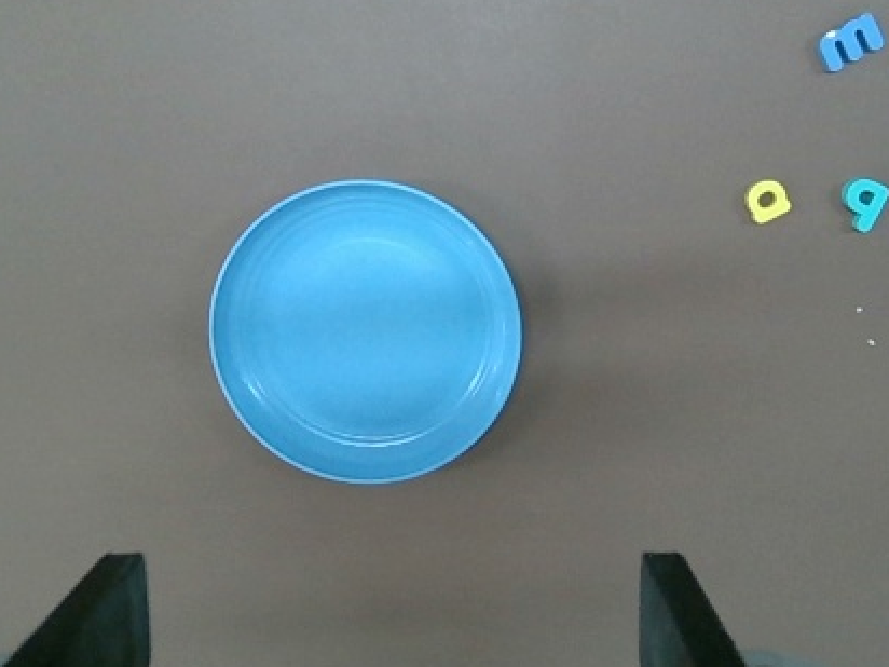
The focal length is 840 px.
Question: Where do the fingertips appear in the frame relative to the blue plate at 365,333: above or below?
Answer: Below.

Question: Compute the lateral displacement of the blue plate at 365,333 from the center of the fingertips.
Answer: 4.5 centimeters left.

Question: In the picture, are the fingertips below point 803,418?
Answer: Yes.

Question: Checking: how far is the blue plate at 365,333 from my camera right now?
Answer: About 54.6 centimeters.

